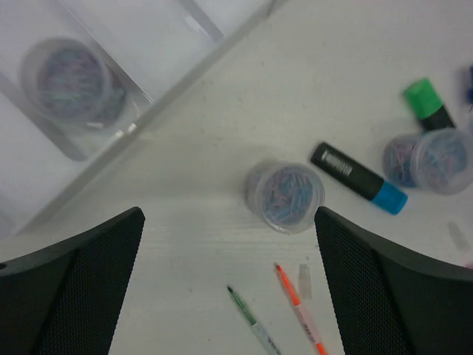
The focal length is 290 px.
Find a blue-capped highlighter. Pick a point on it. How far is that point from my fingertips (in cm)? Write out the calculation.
Where the fingertips would meet: at (225, 227), depth ≈ 14.8 cm
Blue-capped highlighter: at (338, 166), depth ≈ 27.9 cm
Forward = object depth - fingertip depth = 27.9 - 14.8 = 13.1 cm
Right of the fingertips ≈ 10.3 cm
Down from the fingertips ≈ -3.8 cm
Total distance = √(forward² + right² + down²) = √(13.1² + 10.3² + (-3.8)²) = 17.1 cm
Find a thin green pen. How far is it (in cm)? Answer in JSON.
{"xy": [259, 329], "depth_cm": 29.5}
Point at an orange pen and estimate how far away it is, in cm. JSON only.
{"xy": [304, 317], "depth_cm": 30.0}
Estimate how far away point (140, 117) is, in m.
0.232
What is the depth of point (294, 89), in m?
0.282
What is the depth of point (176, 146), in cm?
27.2
